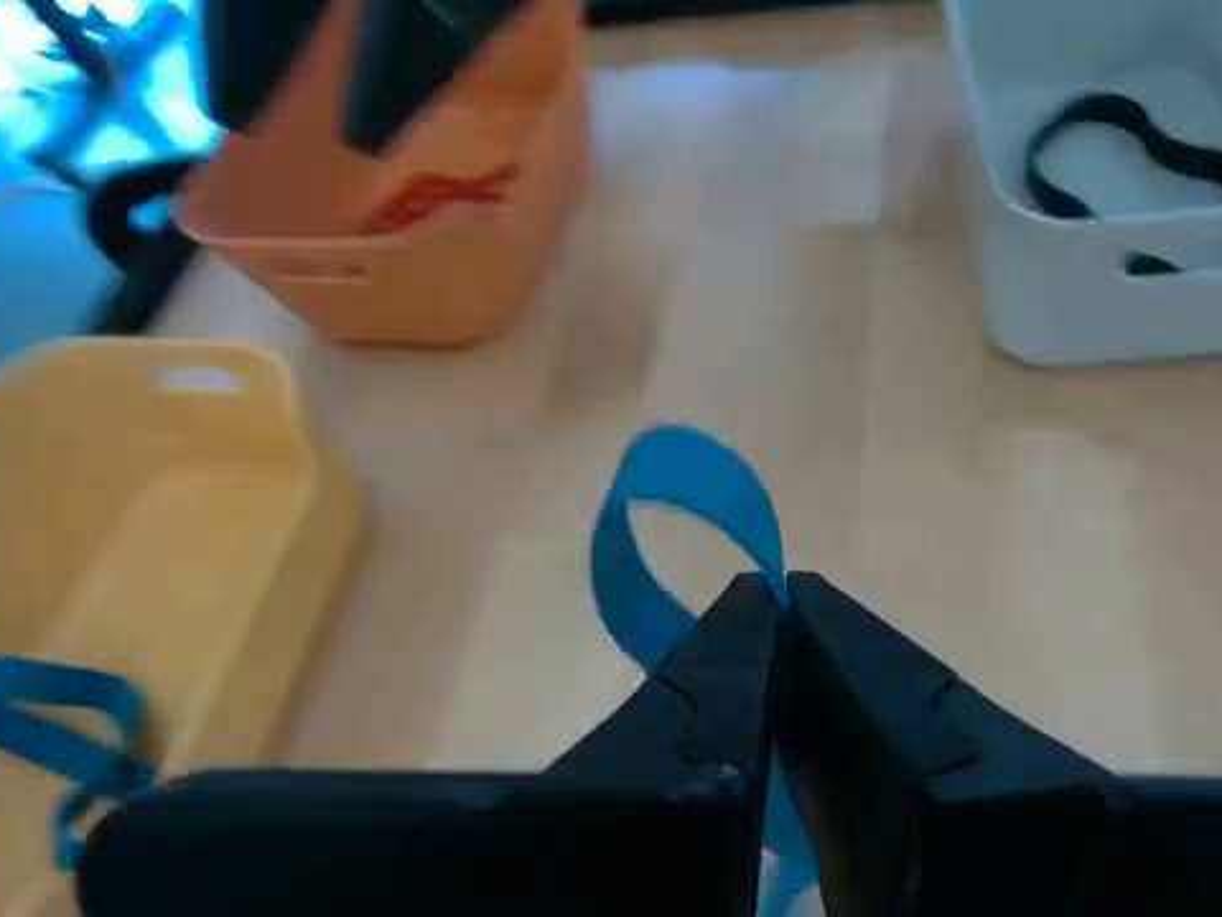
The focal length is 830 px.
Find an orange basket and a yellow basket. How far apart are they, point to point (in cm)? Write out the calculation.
Orange basket: at (428, 281), depth ≈ 34.4 cm
Yellow basket: at (123, 518), depth ≈ 36.0 cm
Difference across the image ≈ 17.3 cm
Depth difference = 36.0 − 34.4 = 1.6 cm
Distance = √(difference across the image² + depth difference²) = √(17.3² + 1.6²) = 17.4 cm
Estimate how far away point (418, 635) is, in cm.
30.9
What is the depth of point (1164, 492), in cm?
28.6
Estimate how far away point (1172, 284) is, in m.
0.273
